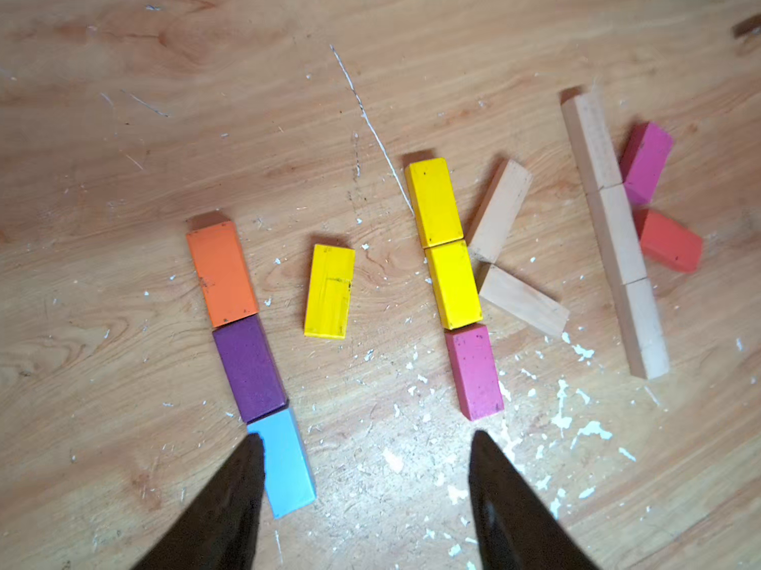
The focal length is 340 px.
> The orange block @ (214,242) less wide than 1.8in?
yes
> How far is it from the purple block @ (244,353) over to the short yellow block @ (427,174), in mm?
about 173mm
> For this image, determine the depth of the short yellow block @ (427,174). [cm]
about 25cm
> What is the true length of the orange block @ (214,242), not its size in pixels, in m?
about 0.06m
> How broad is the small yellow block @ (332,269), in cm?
about 3cm
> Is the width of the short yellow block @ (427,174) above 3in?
no
